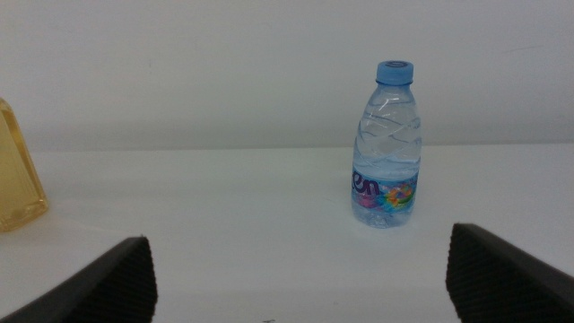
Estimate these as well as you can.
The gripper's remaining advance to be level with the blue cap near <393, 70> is 26.3cm.
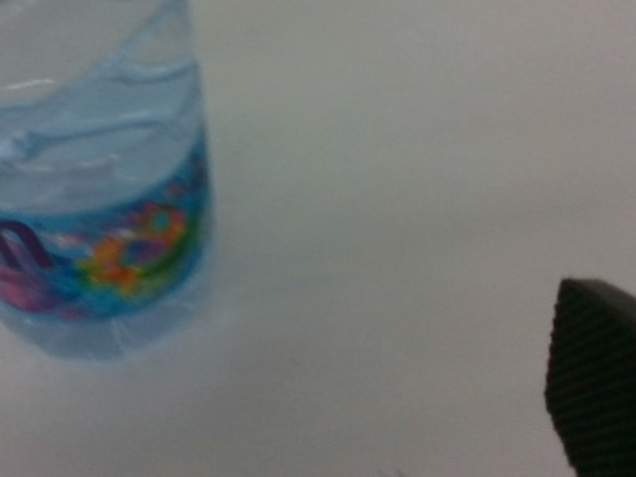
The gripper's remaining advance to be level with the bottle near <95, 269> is 5.9cm.
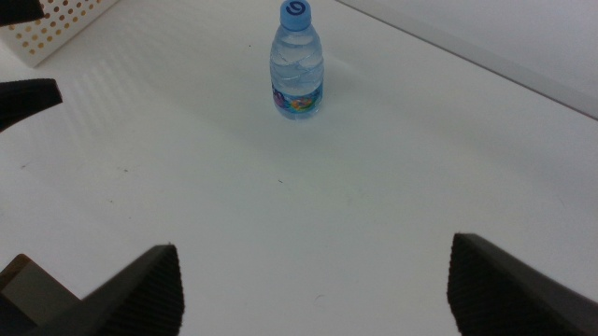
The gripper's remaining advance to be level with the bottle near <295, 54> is 38.8cm.
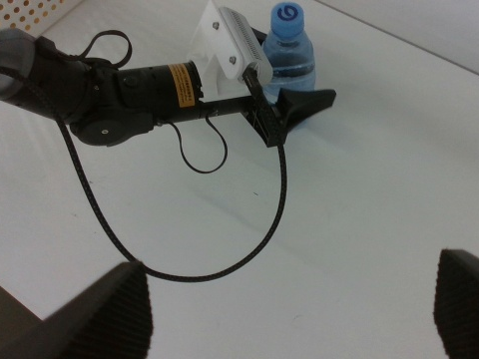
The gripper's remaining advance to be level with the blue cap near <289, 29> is 37.7cm.
